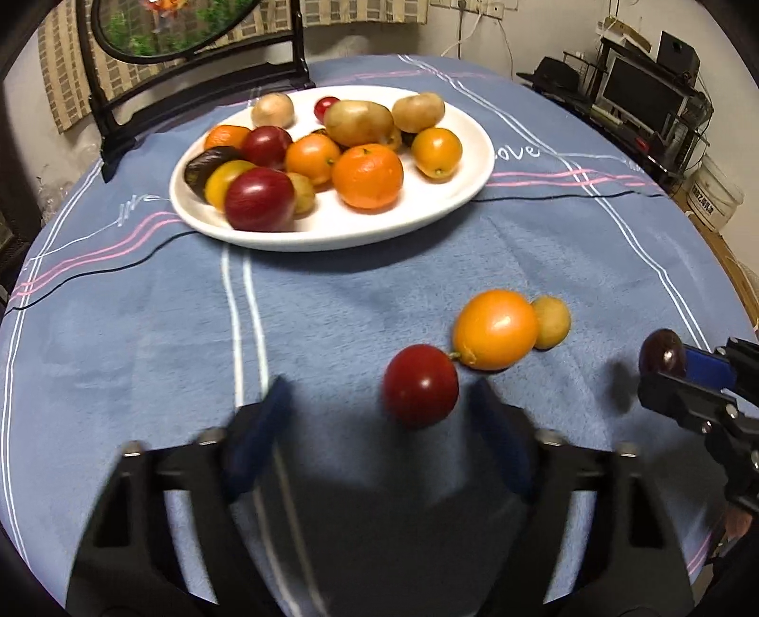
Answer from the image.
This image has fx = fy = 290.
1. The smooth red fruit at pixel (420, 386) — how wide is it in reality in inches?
1.2 inches.
